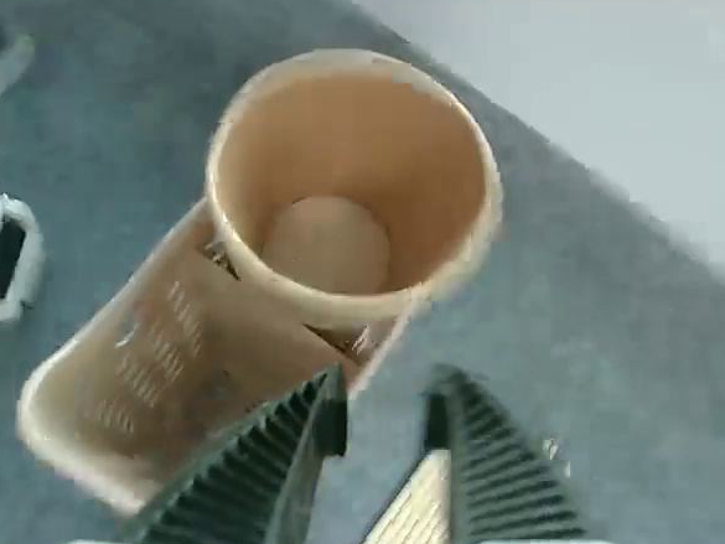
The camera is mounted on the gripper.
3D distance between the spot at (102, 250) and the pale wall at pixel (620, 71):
12.7 inches.
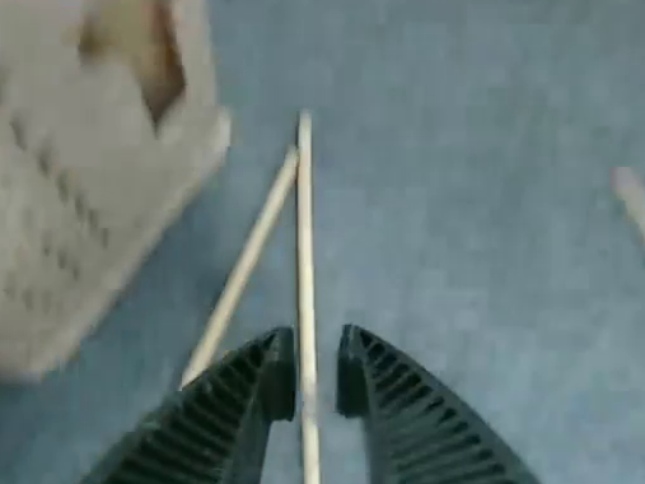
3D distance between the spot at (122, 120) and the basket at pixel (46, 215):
1.5 inches.
